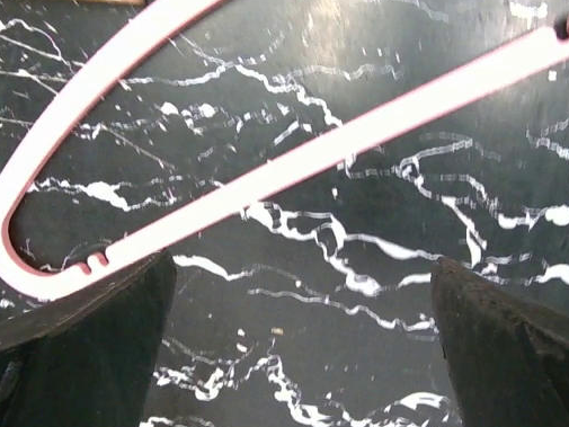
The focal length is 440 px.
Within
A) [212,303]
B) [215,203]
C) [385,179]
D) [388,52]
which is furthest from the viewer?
[212,303]

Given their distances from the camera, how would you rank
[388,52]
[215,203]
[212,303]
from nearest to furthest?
1. [388,52]
2. [215,203]
3. [212,303]

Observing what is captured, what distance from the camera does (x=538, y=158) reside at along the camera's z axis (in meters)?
0.214

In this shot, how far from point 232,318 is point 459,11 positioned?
0.698ft

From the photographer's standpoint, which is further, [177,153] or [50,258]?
[50,258]

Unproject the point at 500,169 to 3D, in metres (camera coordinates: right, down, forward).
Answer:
(0.110, -0.022, 0.219)

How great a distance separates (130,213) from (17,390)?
0.210 metres

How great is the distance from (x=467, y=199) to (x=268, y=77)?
12.2 cm

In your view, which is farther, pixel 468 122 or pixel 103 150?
pixel 103 150

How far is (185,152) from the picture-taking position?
252 mm

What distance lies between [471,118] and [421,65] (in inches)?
1.42

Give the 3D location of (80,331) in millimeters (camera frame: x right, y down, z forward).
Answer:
(-40, 24, 89)

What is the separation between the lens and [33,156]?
0.885 feet

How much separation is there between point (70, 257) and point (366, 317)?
0.193 meters

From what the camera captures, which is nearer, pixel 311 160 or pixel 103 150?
pixel 311 160

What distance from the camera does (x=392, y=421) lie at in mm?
283

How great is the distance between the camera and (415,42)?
20.9cm

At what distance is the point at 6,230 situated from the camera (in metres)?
0.292

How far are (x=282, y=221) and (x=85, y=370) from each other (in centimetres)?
16.9

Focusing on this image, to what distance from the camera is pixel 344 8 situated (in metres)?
0.210

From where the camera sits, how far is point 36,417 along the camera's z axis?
0.075 m

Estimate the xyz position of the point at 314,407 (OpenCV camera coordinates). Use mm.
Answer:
(20, 128, 292)

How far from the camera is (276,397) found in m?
0.295
